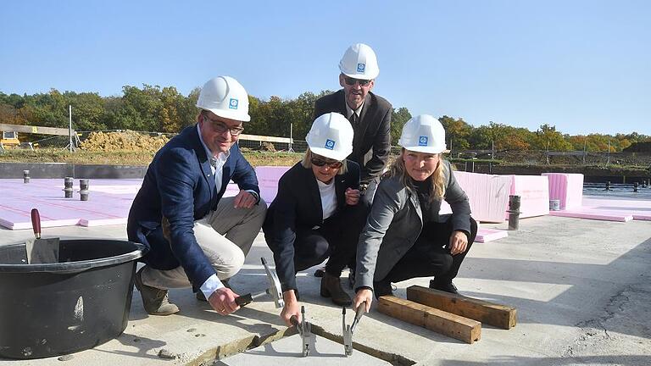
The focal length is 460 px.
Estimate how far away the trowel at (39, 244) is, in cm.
253.5
